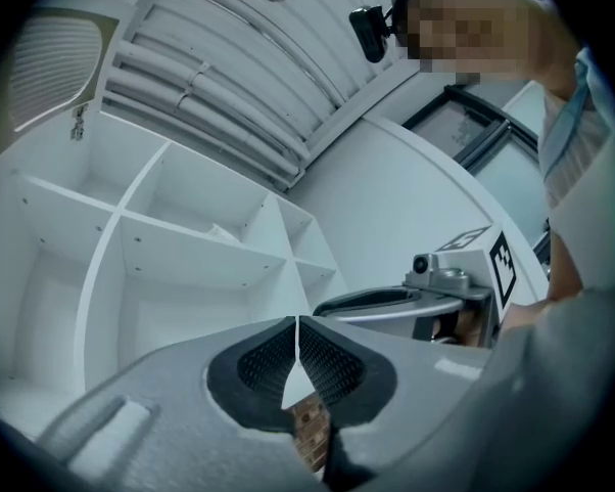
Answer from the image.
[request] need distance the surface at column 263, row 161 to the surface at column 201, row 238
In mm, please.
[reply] Around 1052 millimetres
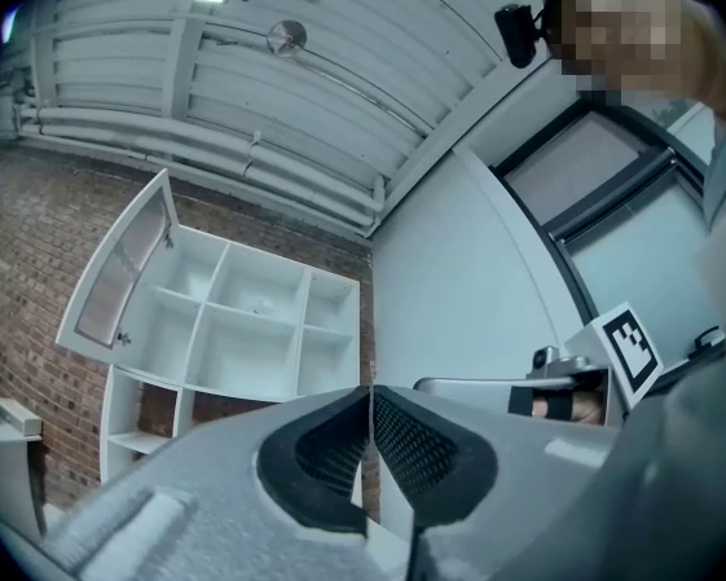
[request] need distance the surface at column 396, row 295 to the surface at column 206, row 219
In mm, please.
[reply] Around 1400 millimetres
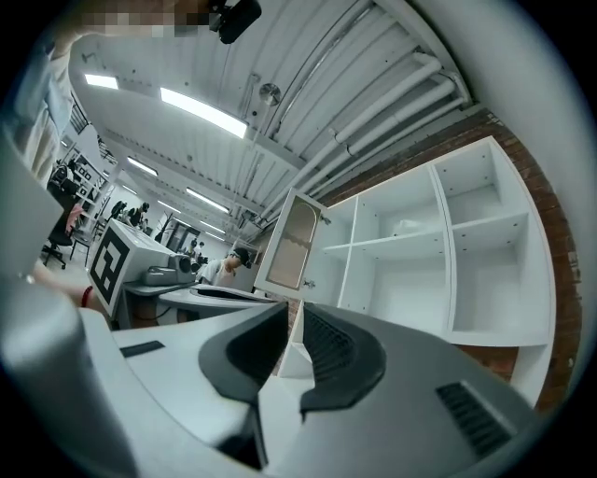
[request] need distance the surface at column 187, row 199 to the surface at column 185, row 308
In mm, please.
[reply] Around 5231 millimetres
